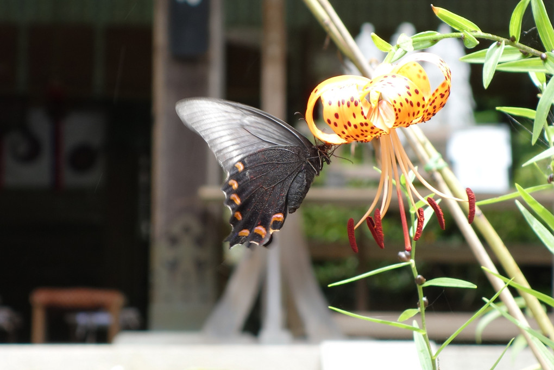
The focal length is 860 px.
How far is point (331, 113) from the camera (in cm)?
36.8
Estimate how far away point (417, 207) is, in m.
0.39
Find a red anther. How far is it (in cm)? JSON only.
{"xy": [379, 228], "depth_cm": 37.7}
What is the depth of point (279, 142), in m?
0.43
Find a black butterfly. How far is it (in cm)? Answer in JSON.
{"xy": [255, 163], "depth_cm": 43.8}
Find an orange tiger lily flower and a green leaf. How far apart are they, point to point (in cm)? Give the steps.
Orange tiger lily flower: at (381, 122), depth ≈ 37.0 cm
Green leaf: at (379, 320), depth ≈ 34.9 cm
Gap in the image plane ≈ 8.2 cm
Depth gap = 37.0 - 34.9 = 2.1 cm
Distance = √(gap in the image plane² + depth gap²) = √(8.2² + 2.1²) = 8.5 cm
